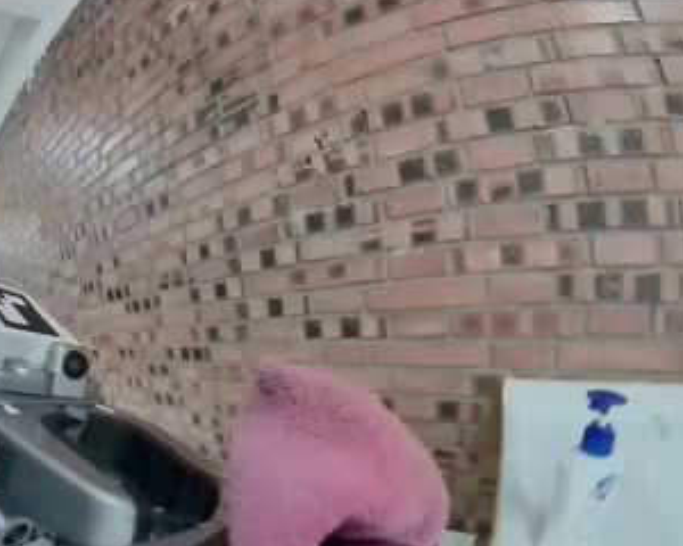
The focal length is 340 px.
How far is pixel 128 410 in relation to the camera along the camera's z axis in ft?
4.089

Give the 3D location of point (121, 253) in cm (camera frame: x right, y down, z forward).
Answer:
(-81.7, -10.9, 115.1)

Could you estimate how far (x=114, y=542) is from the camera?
0.244ft

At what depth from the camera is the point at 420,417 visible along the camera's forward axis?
28.35 inches

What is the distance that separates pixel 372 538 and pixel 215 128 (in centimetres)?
102.5

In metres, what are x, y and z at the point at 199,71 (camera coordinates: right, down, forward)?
(-0.380, -0.608, 0.924)

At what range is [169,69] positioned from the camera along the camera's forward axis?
977 millimetres

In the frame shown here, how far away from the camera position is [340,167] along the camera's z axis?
769 millimetres

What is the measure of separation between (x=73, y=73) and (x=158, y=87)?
741mm

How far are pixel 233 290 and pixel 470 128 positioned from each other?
0.677 m

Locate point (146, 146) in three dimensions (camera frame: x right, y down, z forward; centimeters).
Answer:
(-62.3, -45.5, 104.5)

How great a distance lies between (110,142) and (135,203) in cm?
31.2

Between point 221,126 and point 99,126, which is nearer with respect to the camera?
point 221,126

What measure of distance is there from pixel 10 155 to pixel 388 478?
2.922 metres

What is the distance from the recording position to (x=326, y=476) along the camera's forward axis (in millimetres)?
75

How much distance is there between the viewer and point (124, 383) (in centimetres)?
123.5

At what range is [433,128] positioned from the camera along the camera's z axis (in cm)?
68.3

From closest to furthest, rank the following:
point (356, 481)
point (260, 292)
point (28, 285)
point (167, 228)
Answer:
point (356, 481) → point (260, 292) → point (167, 228) → point (28, 285)

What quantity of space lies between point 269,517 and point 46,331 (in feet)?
0.604

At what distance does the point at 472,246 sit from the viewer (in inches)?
26.23

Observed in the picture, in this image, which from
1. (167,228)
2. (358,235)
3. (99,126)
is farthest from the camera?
(99,126)

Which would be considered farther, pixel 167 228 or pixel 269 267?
pixel 167 228
